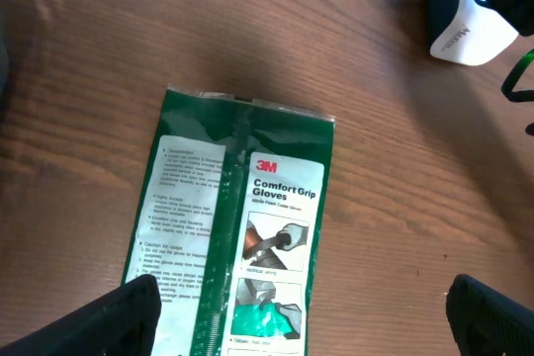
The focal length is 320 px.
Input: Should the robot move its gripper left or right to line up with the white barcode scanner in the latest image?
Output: right
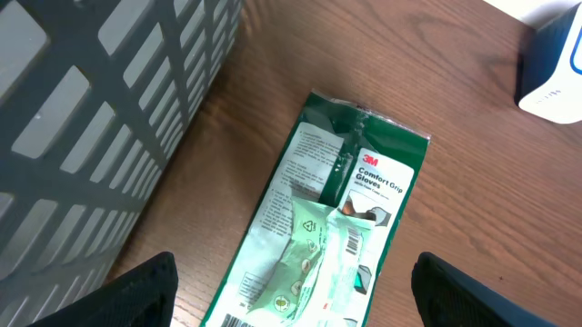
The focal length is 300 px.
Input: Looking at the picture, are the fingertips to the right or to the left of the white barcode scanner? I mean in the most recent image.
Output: left
